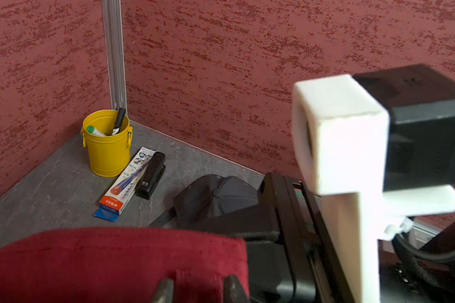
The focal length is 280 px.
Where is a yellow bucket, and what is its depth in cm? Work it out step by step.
Position in the image: (107, 150)
Edges: (83, 143), (131, 143)
Span in pixels = 131 − 83 = 48 px
Real span ≈ 10.0 cm
Distance from the camera = focal length × real span ÷ span in pixels = 280 × 10.0 ÷ 48 = 58.3 cm
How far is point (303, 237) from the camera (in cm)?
13.2
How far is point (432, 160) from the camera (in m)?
0.083
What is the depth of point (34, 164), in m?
0.621
